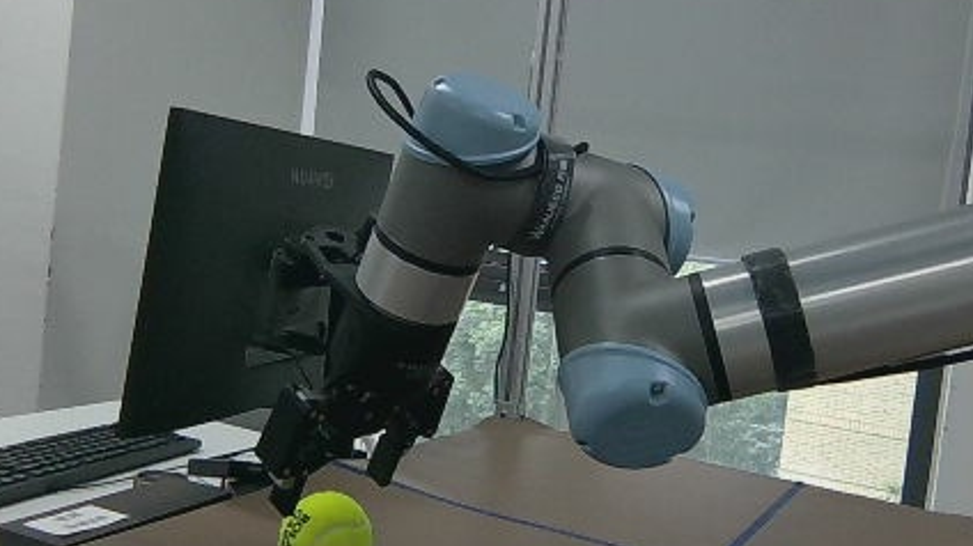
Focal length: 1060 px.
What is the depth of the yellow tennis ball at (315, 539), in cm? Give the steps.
True size ≈ 6.7 cm
Edge pixels: (278, 539), (372, 539)
Size in pixels = 372 − 278 = 94 px
Distance = focal length × true size ÷ size in pixels = 1060 × 6.7 ÷ 94 = 75.6 cm
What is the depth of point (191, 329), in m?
1.06
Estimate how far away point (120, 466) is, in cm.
134.1
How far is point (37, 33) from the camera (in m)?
2.32
